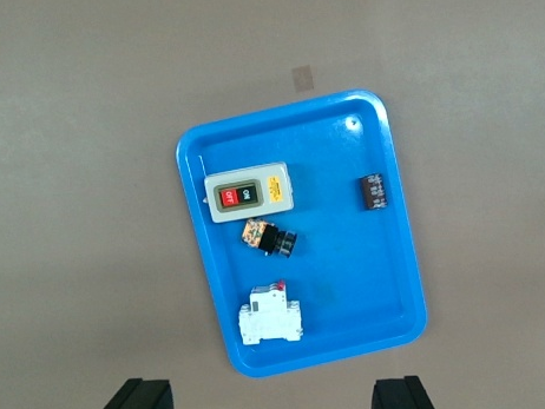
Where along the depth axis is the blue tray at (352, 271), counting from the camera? 61.2 cm.
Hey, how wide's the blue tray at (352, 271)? 26.0 cm.
